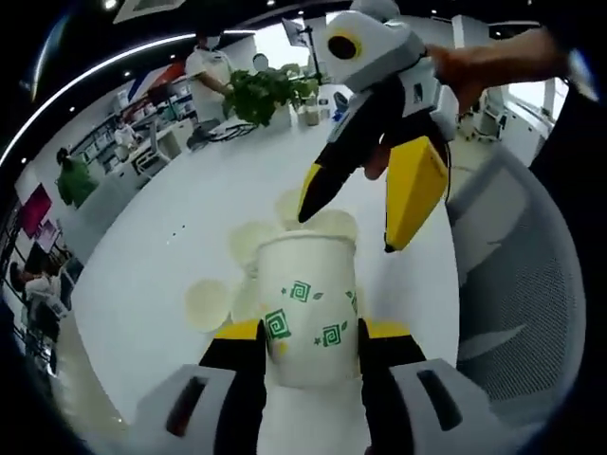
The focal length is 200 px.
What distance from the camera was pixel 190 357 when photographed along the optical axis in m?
0.228

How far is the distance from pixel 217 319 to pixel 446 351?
0.954 feet

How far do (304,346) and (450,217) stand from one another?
436mm

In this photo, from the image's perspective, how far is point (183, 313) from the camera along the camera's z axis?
284 millimetres

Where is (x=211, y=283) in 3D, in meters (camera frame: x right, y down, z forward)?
(-0.124, 0.068, 0.226)

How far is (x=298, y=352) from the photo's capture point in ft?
0.287

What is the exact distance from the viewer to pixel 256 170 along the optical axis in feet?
1.856

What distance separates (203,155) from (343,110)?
0.639m

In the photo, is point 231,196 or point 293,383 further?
point 231,196

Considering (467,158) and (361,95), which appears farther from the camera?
(467,158)

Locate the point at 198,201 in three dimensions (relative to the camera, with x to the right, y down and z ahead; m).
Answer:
(-0.319, -0.082, 0.516)

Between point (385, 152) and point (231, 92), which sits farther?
point (231, 92)

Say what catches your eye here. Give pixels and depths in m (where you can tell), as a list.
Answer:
- potted plant (261, 90): 0.579 m
- white table (142, 237): 0.462 m
- grey chair (522, 275)
- white paper cup (308, 308): 0.093 m

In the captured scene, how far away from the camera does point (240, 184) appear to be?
528mm

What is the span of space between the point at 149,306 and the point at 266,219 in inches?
12.73

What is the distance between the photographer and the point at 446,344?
190 mm

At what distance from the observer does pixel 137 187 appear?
1.643m

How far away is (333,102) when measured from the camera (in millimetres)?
798
